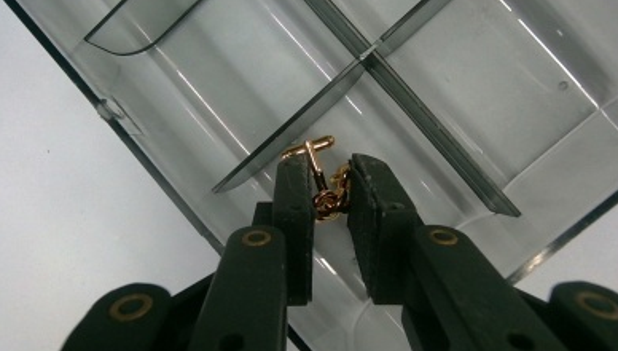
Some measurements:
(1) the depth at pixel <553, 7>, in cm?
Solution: Close to 10.9 centimeters.
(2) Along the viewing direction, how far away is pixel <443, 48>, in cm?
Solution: About 11.2 centimeters.
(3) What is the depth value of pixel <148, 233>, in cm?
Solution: Its depth is about 12.8 centimeters.
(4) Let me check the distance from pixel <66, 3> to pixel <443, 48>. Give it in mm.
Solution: approx 137 millimeters
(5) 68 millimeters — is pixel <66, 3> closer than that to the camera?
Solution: no
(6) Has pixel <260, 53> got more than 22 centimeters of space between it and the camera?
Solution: no
